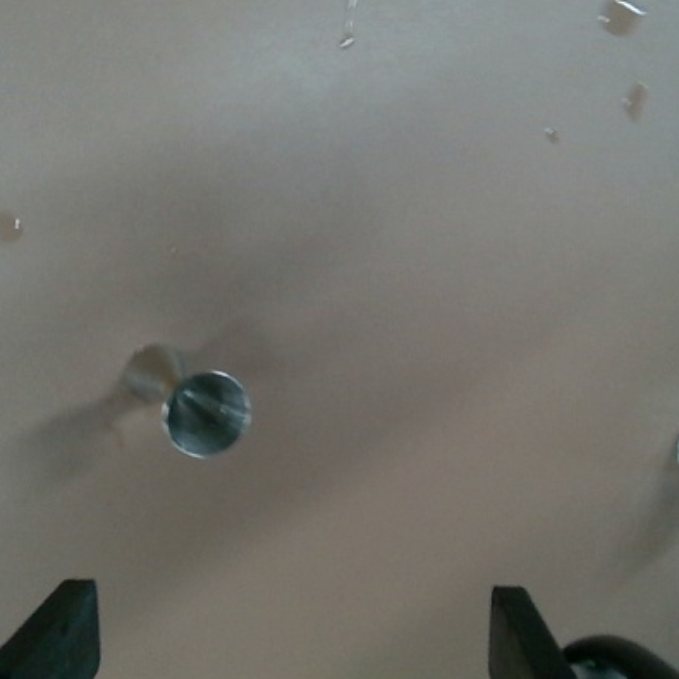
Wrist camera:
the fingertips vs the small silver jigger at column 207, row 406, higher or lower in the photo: Lower.
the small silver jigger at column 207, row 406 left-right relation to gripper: Left.
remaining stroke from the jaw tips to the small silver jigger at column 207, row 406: 20.3 cm.
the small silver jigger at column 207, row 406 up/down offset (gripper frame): 2.3 cm up.
